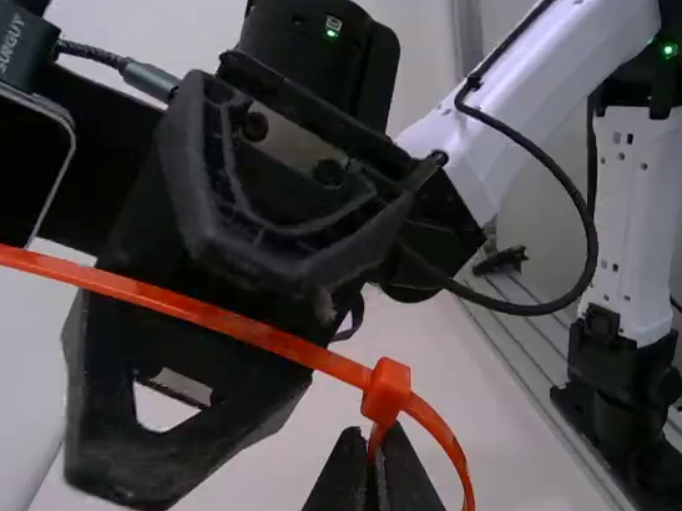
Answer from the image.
**Question:** depth check: pixel <621, 116> beyond pixel <5, 277>? True or false?
**Answer:** false

**Question:** depth check: pixel <304, 65> beyond pixel <227, 484>? True or false?
**Answer:** false

**Question:** depth check: pixel <429, 307> beyond pixel <521, 85>? True or false?
**Answer:** true

**Question:** Depth to pixel <513, 21>, please. In millimeters, please. Roughly is fine.
**Answer:** 820 mm

**Question:** Find the real distance, not the image one, between pixel <621, 116> and pixel <521, 85>. In millimeters, please. Roughly is fine.
**Answer:** 138 mm

